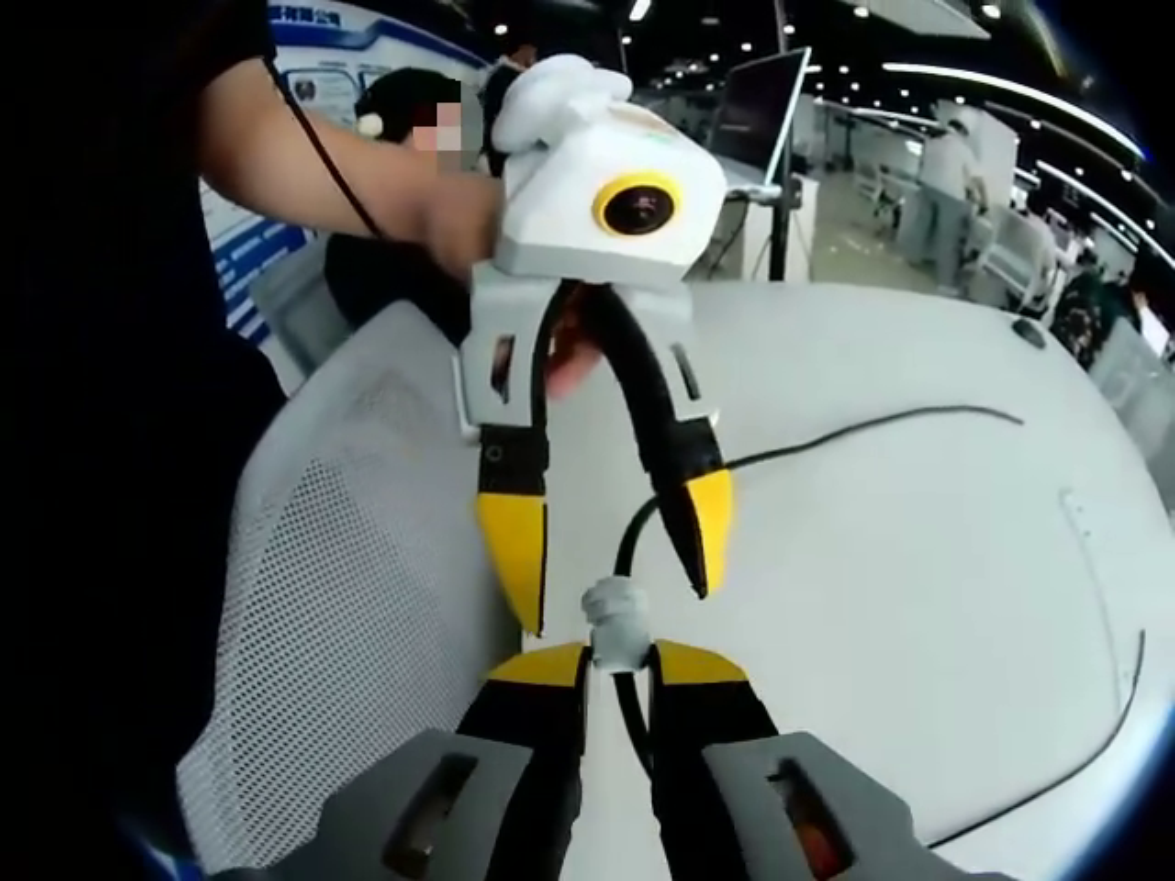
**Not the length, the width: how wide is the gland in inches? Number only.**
0.7

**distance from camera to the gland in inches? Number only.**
4.4

